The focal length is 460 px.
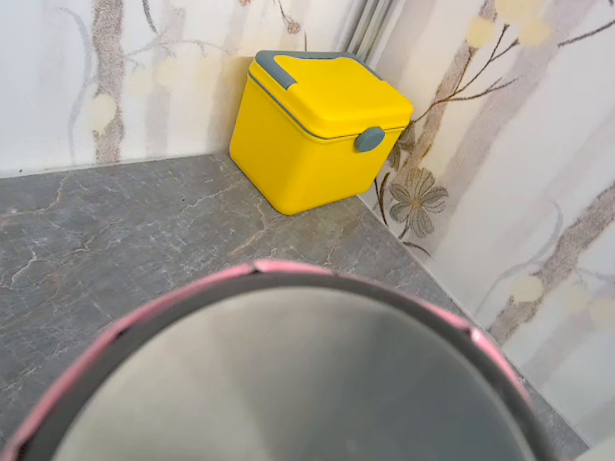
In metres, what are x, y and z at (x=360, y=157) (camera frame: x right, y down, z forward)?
(0.077, -0.098, 0.665)

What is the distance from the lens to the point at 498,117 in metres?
0.639

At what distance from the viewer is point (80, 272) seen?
1.466 feet

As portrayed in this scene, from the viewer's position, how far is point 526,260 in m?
0.650

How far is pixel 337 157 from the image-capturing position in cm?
62.0

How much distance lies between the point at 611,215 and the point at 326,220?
35.7cm

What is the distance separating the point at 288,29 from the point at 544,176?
0.400 m

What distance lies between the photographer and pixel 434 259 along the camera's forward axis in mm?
755

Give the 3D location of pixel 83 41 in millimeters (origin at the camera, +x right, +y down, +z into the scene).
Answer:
(-241, -191, 492)

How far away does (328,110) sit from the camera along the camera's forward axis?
56.3 centimetres

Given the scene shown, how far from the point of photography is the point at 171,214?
55.5 cm

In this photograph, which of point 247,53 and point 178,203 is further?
point 247,53

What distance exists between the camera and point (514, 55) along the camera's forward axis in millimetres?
608

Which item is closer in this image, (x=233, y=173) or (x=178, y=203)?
(x=178, y=203)

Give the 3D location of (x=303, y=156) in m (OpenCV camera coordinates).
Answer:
(-0.005, -0.087, 0.580)

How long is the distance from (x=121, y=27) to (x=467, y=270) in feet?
1.864

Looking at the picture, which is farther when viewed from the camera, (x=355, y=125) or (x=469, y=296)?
(x=469, y=296)

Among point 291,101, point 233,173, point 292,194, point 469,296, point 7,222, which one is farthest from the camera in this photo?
point 469,296

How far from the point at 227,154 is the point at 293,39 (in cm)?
18.6

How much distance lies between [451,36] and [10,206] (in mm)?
595

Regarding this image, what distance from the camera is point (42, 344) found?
0.384m

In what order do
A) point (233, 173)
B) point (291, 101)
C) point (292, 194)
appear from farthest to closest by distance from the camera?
point (233, 173) > point (292, 194) > point (291, 101)

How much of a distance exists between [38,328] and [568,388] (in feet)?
2.155
